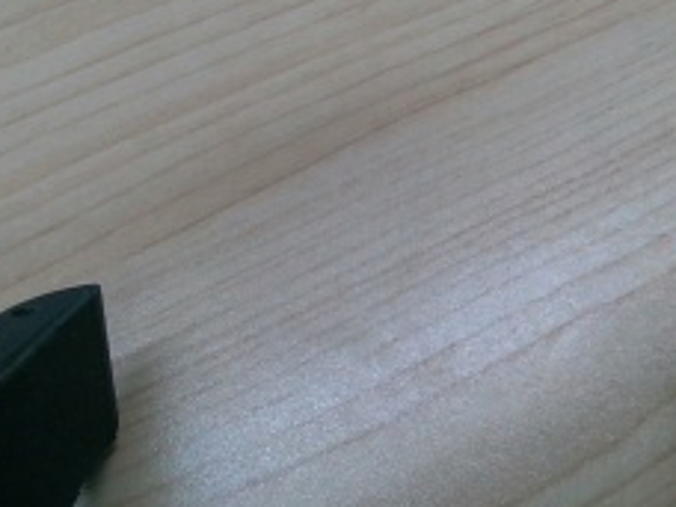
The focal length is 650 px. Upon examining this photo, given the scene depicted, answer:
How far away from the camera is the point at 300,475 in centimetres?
10.0

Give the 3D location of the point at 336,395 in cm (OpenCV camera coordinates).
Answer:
(0.0, 2.3, 10.5)

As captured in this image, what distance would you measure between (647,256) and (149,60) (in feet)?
0.350

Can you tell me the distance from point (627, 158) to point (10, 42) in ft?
0.433

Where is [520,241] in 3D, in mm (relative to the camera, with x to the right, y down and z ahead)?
(33, -2, 118)

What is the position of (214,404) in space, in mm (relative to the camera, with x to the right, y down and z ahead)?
(-20, 25, 105)

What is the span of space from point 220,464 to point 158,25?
9.5 cm

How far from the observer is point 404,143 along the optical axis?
127 millimetres

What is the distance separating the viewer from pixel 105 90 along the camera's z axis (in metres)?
0.135

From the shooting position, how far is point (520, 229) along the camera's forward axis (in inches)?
4.67

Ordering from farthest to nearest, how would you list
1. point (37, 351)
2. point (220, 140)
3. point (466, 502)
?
point (220, 140) → point (466, 502) → point (37, 351)

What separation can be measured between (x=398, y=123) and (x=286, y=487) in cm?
7.2

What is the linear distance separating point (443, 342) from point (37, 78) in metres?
0.101

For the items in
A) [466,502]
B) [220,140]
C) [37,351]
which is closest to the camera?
[37,351]

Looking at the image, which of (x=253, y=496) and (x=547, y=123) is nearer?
(x=253, y=496)

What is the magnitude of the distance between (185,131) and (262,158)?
17mm

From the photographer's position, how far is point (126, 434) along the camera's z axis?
103 millimetres

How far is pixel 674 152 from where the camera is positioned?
0.125 m

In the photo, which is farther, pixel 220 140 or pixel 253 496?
pixel 220 140

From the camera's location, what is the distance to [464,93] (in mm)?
130

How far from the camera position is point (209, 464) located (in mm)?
101

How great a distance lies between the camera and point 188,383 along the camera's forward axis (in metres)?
0.107
